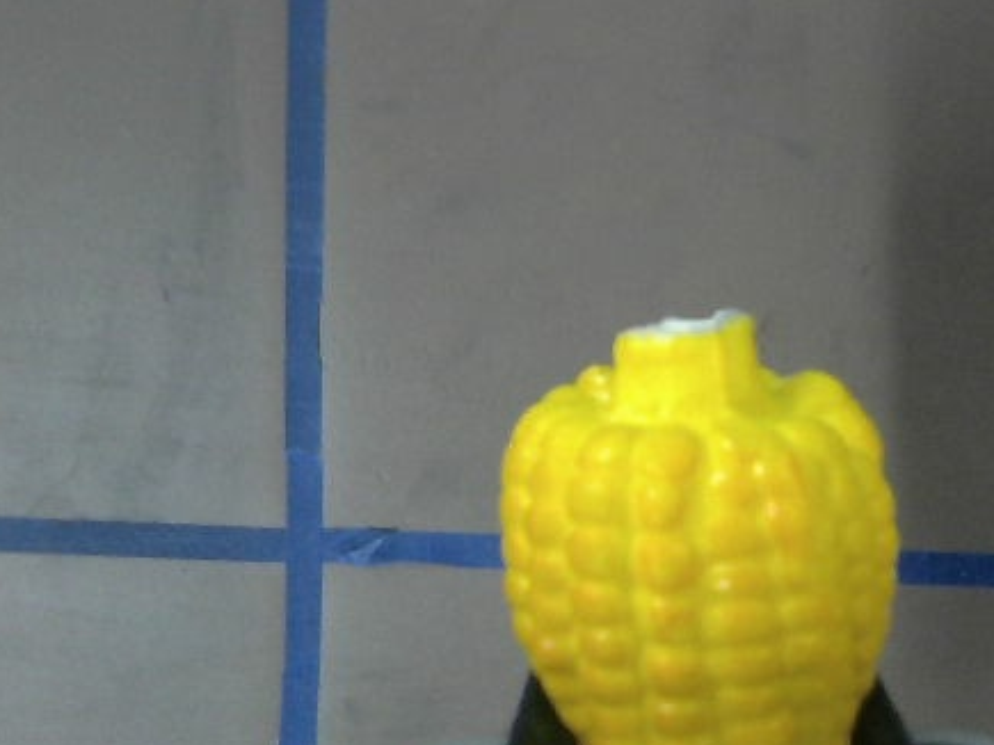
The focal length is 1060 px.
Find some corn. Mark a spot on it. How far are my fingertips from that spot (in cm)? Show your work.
Where the fingertips would meet: pixel (693, 687), depth ≈ 16.0 cm
Corn: pixel (698, 513), depth ≈ 11.1 cm
Ahead = object depth - fingertip depth = 11.1 - 16.0 = -4.9 cm
Right of the fingertips ≈ -0.3 cm
Down from the fingertips ≈ -3.6 cm
Straight-line distance = √(ahead² + right² + down²) = √((-4.9)² + (-0.3)² + (-3.6)²) = 6.1 cm
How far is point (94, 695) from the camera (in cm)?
29.7
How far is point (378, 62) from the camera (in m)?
0.276
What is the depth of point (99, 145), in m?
0.277
